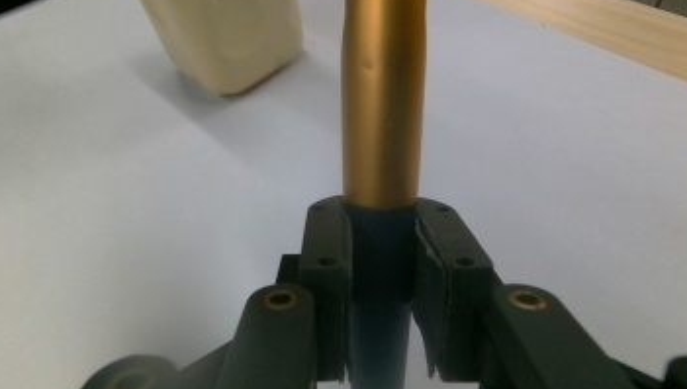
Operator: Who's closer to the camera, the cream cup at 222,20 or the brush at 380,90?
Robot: the brush
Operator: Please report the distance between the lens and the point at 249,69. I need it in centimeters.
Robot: around 27.7 cm
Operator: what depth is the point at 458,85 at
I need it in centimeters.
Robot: around 27.2 cm
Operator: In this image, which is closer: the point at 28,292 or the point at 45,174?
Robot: the point at 28,292
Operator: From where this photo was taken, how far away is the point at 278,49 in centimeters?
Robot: around 28.3 cm
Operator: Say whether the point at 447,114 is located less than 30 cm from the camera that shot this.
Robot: yep
